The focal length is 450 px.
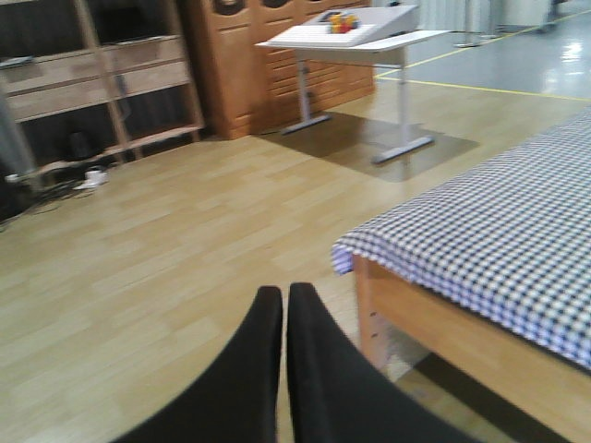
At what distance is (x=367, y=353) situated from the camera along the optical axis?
1.280 metres

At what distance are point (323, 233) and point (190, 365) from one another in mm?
864

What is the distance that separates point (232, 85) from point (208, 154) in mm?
551

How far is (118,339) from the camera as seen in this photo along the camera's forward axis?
1.587 meters

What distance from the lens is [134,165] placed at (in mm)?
3218

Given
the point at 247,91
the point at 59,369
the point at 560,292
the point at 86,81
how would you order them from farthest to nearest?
the point at 247,91 > the point at 86,81 > the point at 59,369 > the point at 560,292

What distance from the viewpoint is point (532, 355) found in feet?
2.650

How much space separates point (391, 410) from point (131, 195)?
2.830 m

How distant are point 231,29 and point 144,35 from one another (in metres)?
0.609

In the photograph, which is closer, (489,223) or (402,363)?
(489,223)

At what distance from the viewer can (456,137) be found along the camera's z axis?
2.940m

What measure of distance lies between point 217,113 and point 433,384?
2.683m

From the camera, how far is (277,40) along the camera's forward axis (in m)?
2.999

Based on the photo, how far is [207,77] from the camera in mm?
3378

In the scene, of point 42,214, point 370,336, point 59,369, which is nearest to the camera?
point 370,336

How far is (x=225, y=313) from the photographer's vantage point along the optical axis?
64.50 inches

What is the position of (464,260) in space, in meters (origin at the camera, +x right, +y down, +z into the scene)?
(0.339, 0.107, 0.862)

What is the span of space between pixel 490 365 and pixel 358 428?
96.4cm

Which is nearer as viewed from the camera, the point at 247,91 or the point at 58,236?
the point at 58,236

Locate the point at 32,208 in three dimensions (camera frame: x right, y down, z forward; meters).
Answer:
(-1.487, 0.026, 2.746)

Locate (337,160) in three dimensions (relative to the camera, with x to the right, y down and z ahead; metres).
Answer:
(0.333, -0.269, 2.833)

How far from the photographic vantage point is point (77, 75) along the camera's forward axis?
2903 mm

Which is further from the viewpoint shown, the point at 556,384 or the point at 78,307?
the point at 78,307
